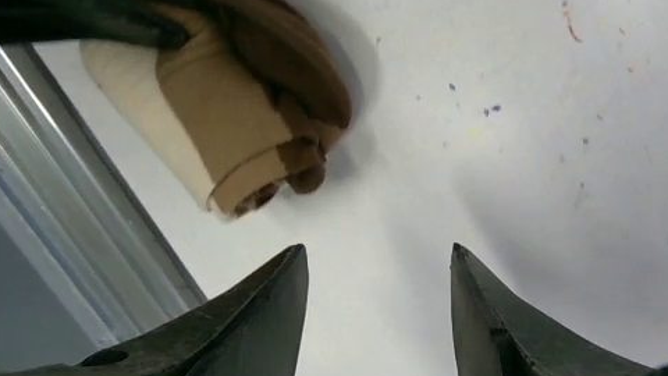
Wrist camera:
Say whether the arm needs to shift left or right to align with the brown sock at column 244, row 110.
Left.

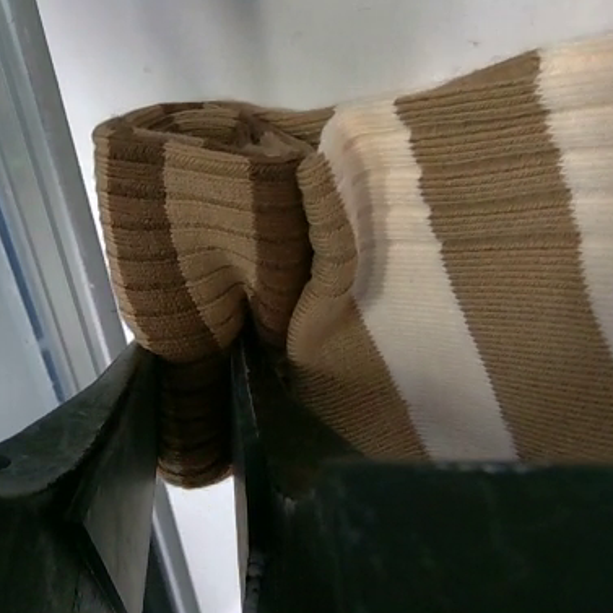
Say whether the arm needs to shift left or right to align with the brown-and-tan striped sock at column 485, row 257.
Right.

